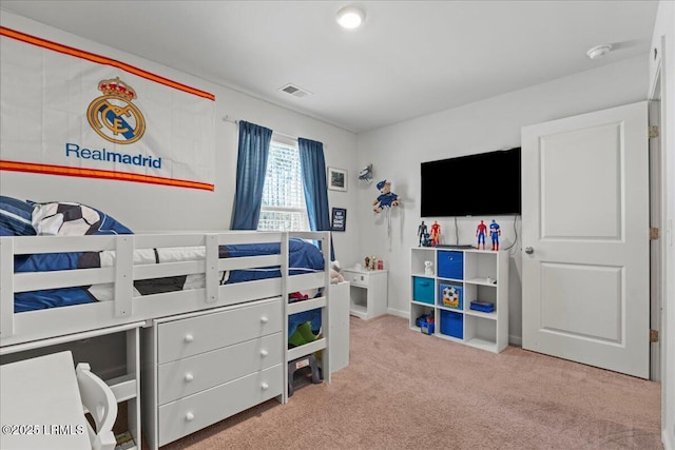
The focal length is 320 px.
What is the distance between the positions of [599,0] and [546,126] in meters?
1.05

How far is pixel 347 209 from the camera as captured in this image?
4.34 m

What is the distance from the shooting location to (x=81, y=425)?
2.21ft

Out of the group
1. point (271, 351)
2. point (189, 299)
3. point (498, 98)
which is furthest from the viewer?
point (498, 98)

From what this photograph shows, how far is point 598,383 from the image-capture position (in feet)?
7.60

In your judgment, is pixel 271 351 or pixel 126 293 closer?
pixel 126 293

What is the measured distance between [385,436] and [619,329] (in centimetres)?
209

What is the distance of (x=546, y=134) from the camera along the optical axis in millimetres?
2816

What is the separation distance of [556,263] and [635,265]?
503 mm

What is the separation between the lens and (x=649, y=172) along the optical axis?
7.75 ft

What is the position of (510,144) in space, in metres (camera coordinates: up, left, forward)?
(0.79, -1.71, 3.17)

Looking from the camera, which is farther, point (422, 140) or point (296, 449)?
point (422, 140)

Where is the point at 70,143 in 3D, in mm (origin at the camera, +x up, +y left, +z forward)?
(557, 1834, 2201)

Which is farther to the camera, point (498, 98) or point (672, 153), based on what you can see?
point (498, 98)

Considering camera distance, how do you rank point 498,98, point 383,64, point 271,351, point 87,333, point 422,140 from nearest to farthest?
point 87,333, point 271,351, point 383,64, point 498,98, point 422,140

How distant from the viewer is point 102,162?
2338mm

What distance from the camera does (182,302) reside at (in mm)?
1685

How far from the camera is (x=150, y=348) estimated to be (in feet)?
5.26

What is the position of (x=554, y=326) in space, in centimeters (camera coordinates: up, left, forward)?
(-87, -187, 277)

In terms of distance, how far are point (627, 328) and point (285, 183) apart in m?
3.26

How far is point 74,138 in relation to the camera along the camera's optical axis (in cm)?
222

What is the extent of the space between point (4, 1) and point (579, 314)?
4.54m

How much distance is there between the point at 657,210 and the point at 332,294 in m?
2.48
